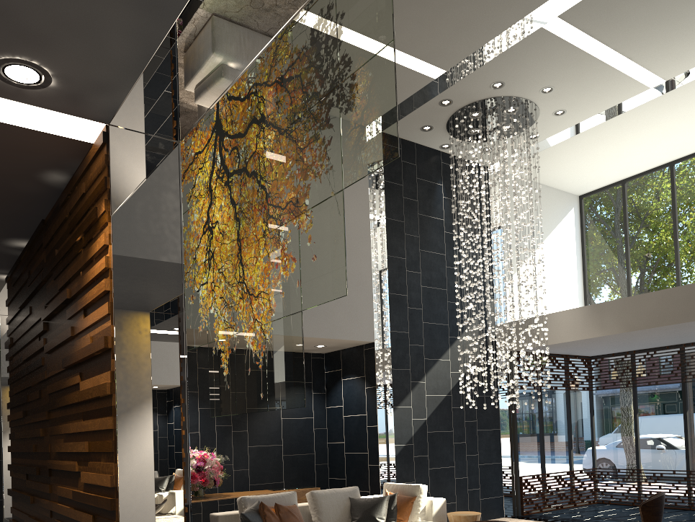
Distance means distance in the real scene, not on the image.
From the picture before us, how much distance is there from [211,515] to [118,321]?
4.47 meters

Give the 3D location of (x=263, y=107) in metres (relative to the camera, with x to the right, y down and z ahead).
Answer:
(-0.54, -0.95, 4.35)

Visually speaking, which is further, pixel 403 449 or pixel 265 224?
pixel 403 449

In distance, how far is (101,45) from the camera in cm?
227

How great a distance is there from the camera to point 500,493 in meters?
9.75

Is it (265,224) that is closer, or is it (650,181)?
(265,224)

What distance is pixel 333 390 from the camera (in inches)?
377

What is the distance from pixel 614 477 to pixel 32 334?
10468 mm

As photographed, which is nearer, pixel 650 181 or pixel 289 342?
pixel 289 342

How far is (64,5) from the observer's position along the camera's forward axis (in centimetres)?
208

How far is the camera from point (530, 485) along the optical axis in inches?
396

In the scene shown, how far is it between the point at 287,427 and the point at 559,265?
20.0 feet

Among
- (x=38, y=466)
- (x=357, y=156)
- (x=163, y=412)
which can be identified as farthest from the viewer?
(x=38, y=466)

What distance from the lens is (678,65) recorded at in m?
8.64

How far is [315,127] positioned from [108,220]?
1514mm

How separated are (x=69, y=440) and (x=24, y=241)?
163 cm

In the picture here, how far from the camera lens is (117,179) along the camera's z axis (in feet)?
8.91

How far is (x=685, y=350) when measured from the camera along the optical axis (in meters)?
10.5

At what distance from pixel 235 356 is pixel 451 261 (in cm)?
641

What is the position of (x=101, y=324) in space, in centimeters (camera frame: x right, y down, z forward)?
(-105, 27, 265)

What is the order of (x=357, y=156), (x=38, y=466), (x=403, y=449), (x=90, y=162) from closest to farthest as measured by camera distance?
1. (x=90, y=162)
2. (x=357, y=156)
3. (x=38, y=466)
4. (x=403, y=449)

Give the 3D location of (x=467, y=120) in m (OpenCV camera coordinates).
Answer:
(1.71, -1.95, 9.70)

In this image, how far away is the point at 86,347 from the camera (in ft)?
8.93
